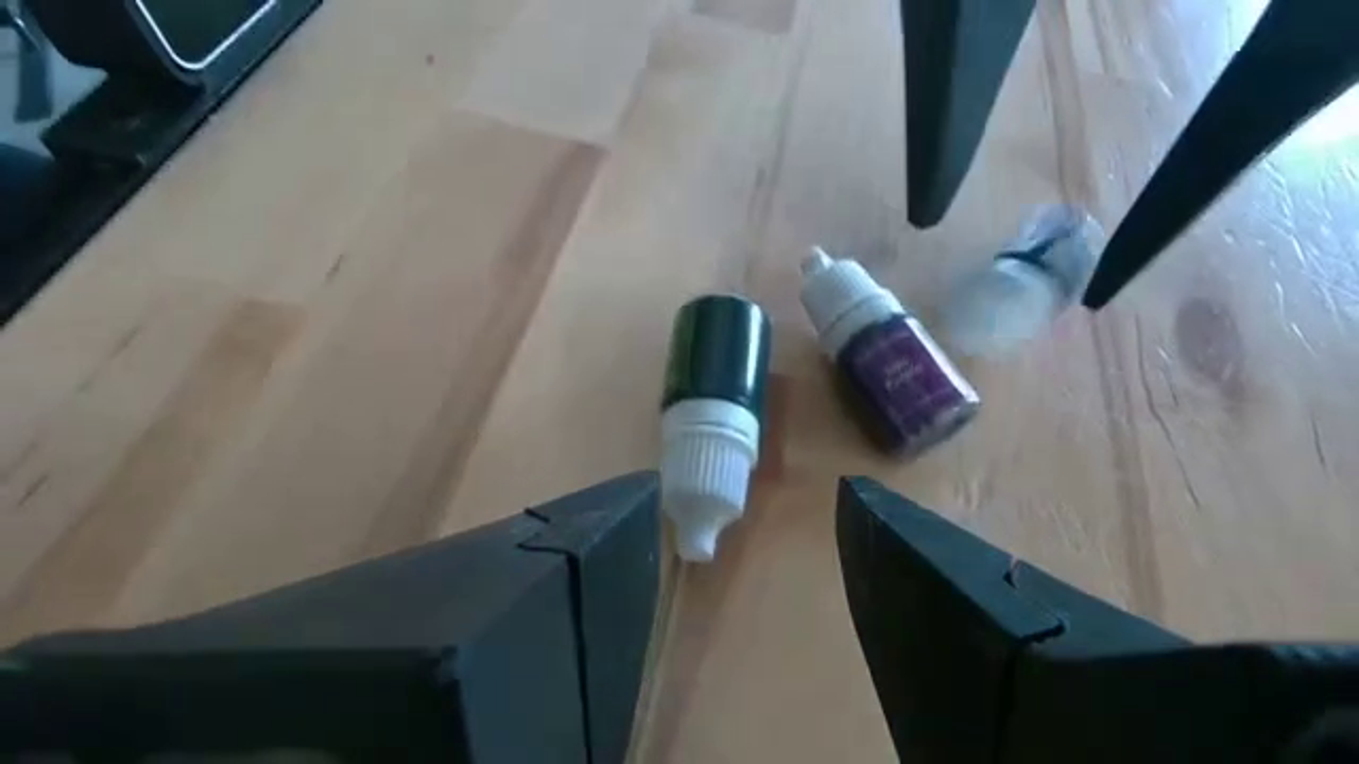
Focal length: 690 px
Prompt: Is the bottle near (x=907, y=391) too wide for fingers limited to a 3 cm opening?
Response: No

Prompt: Tell me which way the bottle should move sideways to be centred in the frame.
Response: Left

